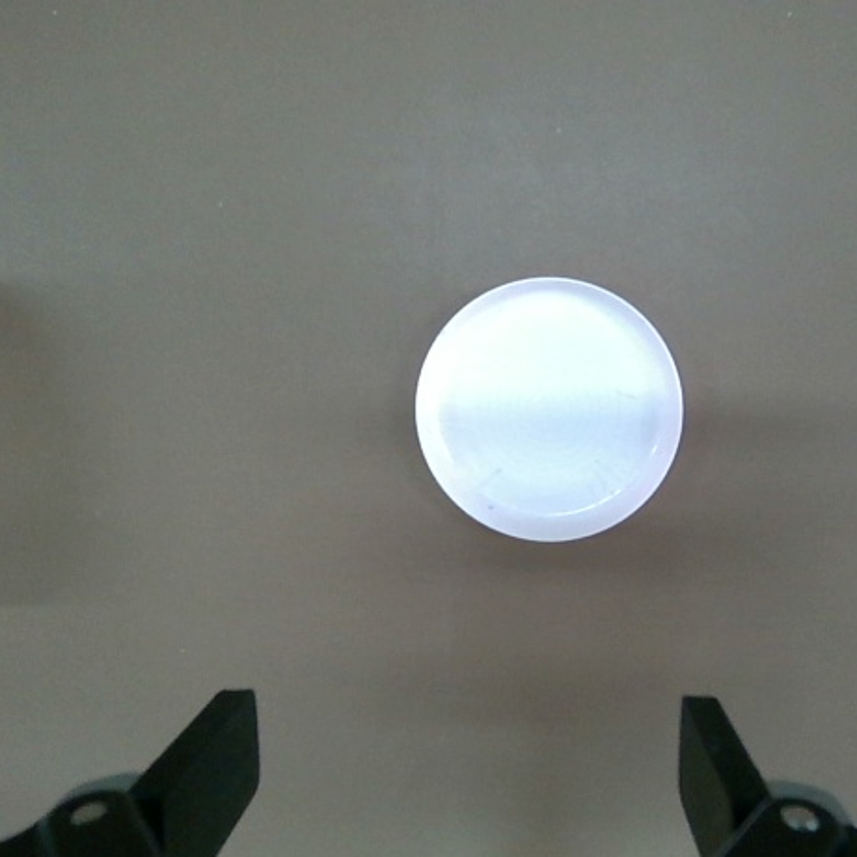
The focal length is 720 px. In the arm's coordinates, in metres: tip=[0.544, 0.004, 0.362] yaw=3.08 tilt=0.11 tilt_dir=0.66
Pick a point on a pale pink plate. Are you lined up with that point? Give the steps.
Pale pink plate: at (546, 412)
Going straight down, the gripper lands at: (542, 440)
Error right in the picture: about 0.003 m
Error up in the picture: about 0.020 m
Picture right, in the arm's axes = (cos(yaw), sin(yaw)) = (cos(3.08), sin(3.08)) = (-0.998, 0.062)
Picture up, in the arm's axes = (-sin(yaw), cos(yaw)) = (-0.062, -0.998)
Move = error right * picture right + error up * picture up = 0.003 * (-0.998, 0.062) + 0.020 * (-0.062, -0.998) = (-0.004, -0.020) m
Goal = tip + move = (0.544, 0.004) + (-0.004, -0.020) = (0.540, -0.016) m
Length of the move = sqrt((-0.004)^2 + (-0.020)^2) = 0.02040 m
Lined up (within 0.02 m)? 0.02040 >= 0.02, so no
